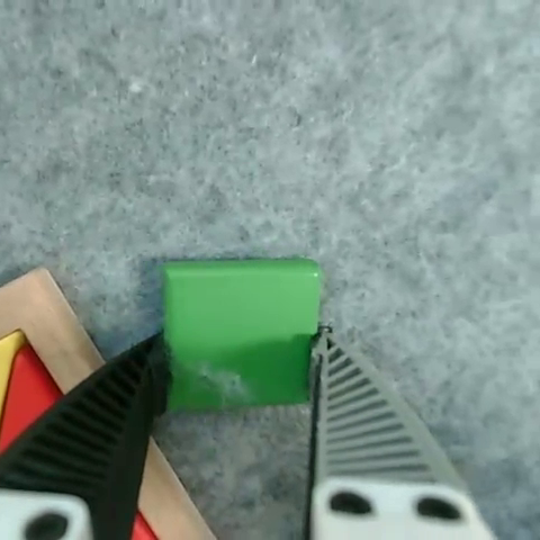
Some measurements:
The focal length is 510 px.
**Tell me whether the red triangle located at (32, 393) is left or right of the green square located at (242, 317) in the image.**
left

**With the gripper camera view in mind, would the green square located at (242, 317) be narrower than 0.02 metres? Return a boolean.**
false

